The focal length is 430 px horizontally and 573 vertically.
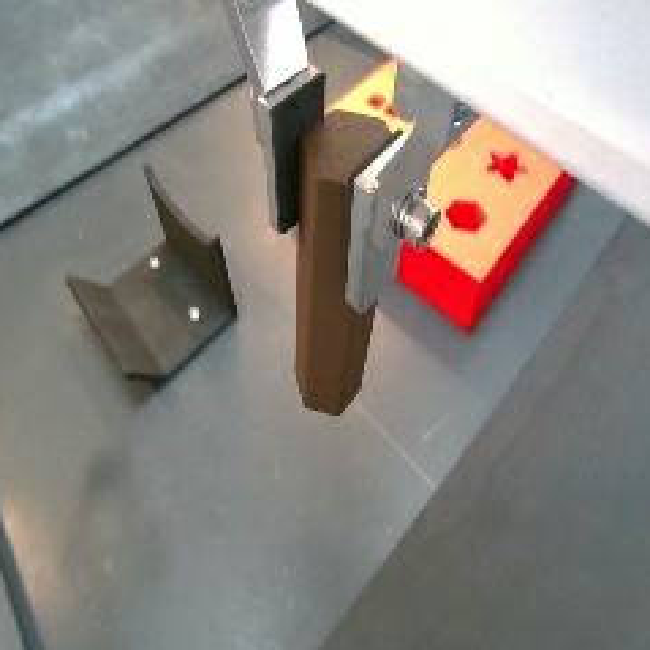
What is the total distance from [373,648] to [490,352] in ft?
0.683

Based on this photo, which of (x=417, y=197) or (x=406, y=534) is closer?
(x=417, y=197)

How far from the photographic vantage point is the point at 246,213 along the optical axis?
469 mm

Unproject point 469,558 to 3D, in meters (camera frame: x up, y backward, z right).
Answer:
(-0.095, -0.230, 0.078)

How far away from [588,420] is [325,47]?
0.567 m

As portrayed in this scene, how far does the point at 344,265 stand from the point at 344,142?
1.16 inches

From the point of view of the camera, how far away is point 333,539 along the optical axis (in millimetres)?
290

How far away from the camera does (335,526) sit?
0.967 ft

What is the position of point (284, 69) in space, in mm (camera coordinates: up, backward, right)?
(57, -124, -12)

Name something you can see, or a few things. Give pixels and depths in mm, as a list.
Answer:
- red board (477, 254): 346 mm
- grip (333, 199): 127 mm

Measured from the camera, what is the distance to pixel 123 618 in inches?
10.67

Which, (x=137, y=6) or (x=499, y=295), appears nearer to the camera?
(x=499, y=295)

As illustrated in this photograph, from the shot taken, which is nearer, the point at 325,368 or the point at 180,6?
the point at 325,368

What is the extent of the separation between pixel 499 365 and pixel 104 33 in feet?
1.847

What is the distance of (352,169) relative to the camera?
5.00 inches

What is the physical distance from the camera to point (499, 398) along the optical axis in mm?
338

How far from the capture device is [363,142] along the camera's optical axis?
13.4cm

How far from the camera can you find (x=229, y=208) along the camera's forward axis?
476 mm
